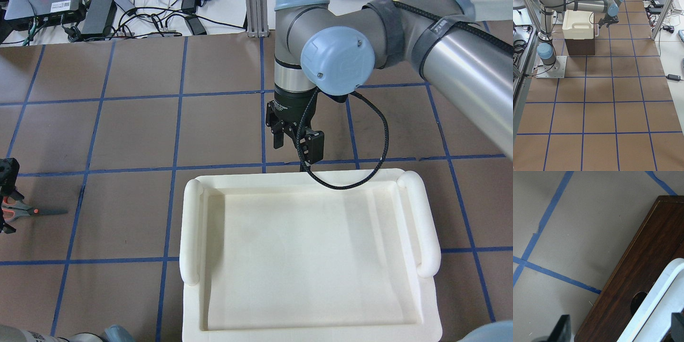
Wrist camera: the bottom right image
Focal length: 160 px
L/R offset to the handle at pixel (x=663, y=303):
right: 5.5 cm
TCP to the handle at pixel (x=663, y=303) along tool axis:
3.7 cm
